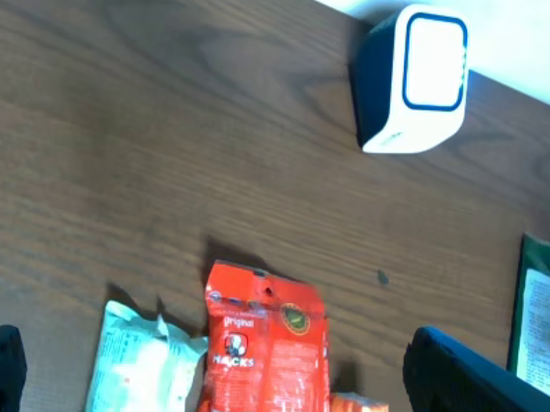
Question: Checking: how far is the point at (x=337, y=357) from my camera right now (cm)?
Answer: About 41.2 cm

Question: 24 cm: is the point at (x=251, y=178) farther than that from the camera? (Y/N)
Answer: Y

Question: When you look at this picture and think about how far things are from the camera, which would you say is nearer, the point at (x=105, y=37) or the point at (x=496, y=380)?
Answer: The point at (x=496, y=380)

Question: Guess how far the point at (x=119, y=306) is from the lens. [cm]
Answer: About 32.0 cm

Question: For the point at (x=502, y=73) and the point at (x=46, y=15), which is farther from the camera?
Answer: The point at (x=502, y=73)

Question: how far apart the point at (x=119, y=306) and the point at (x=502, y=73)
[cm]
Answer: About 51.5 cm

